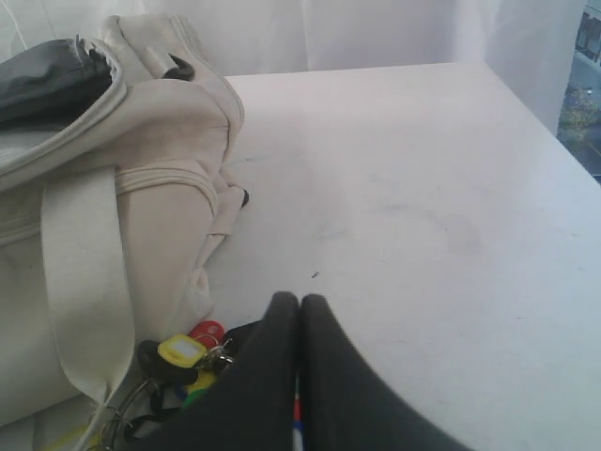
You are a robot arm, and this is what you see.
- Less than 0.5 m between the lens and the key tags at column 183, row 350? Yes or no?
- Yes.
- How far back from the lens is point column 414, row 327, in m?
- I'd estimate 0.31 m.
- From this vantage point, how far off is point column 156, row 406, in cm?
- 28 cm.
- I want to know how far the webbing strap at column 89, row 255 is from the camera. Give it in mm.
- It's 248 mm away.
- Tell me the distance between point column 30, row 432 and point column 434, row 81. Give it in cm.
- It comes to 59 cm.
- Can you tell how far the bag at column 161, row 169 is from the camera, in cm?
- Close to 28 cm.
